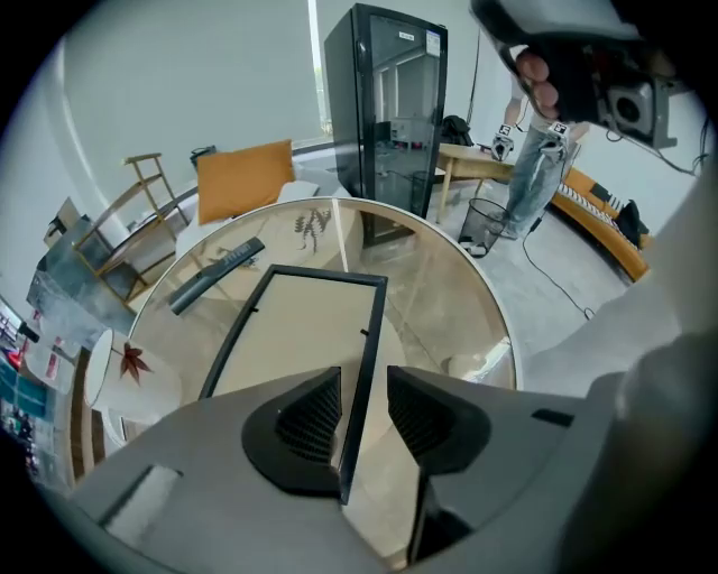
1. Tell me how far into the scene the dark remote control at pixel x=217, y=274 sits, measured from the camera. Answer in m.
0.214
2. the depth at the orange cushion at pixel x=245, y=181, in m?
0.687
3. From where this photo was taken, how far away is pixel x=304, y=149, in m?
1.074
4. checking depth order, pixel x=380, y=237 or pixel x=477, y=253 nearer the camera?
pixel x=380, y=237
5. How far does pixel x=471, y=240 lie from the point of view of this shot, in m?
0.818
